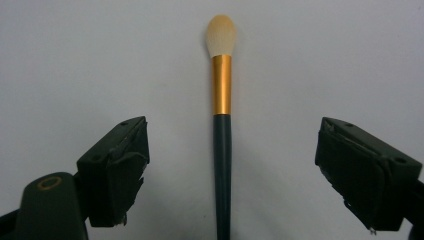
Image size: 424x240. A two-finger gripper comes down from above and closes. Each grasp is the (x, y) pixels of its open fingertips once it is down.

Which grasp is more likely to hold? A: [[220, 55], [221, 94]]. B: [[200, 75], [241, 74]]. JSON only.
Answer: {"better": "B", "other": "too_narrow"}

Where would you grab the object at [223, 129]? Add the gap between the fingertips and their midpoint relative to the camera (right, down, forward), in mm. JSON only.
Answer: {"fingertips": [[197, 112], [244, 112]], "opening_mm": 35, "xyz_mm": [8, -6, 160]}

